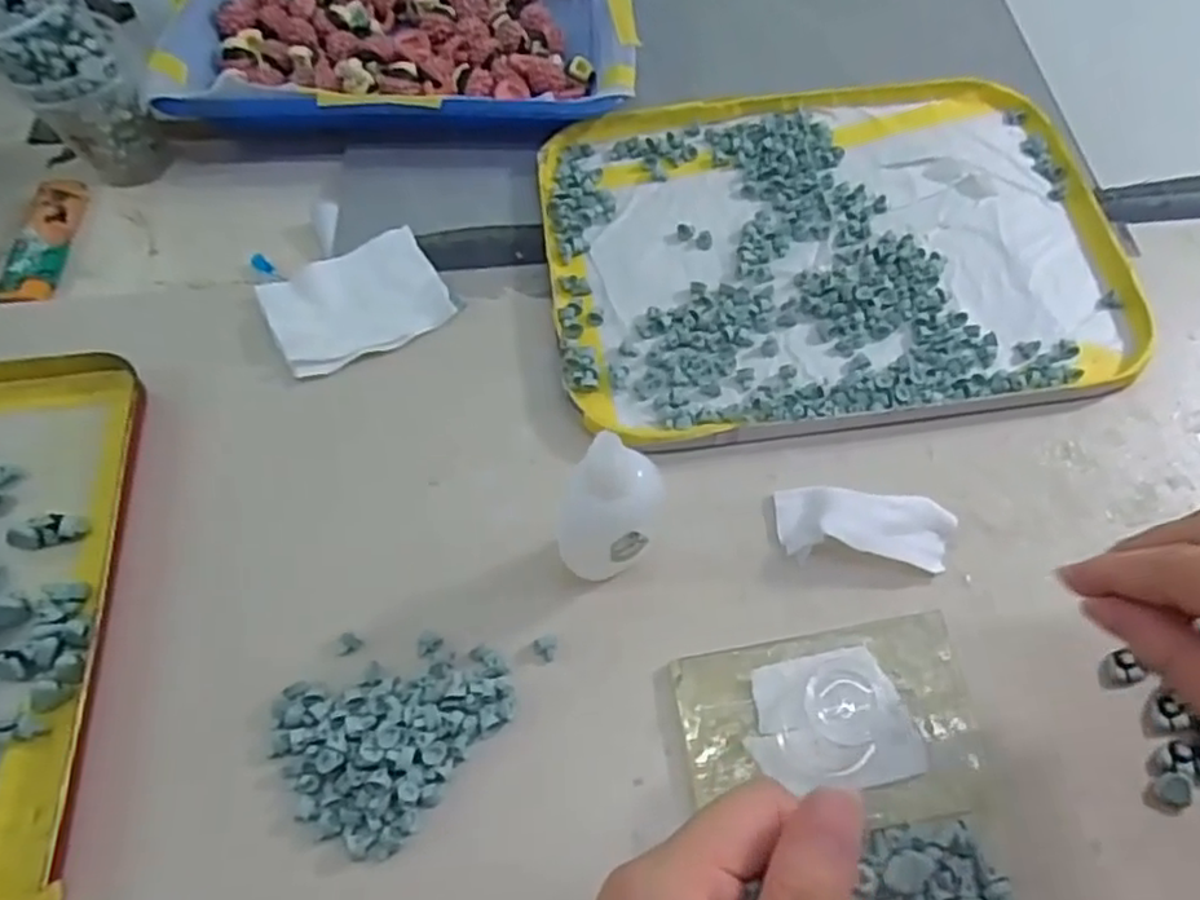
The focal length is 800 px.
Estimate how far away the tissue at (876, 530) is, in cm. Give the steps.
Endpoints: (772, 501), (957, 525)
Actual size: about 7.5 cm
Apparent size = sqrt((957 - 772)^2 + (525 - 501)^2) = 187 px
Distance = focal length * actual size / apparent size = 800 * 7.5 / 187 = 32.1 cm
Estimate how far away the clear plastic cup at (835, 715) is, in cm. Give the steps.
Endpoints: (835, 655), (836, 775)
Actual size: about 4.1 cm
Apparent size = sqrt((836 - 835)^2 + (775 - 655)^2) = 120 px
Distance = focal length * actual size / apparent size = 800 * 4.1 / 120 = 27.3 cm
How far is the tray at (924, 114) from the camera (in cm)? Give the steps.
Endpoints: (549, 292), (1111, 223)
Actual size: about 28.2 cm
Apparent size = sqrt((1111 - 549)^2 + (292 - 223)^2) = 566 px
Distance = focal length * actual size / apparent size = 800 * 28.2 / 566 = 39.9 cm
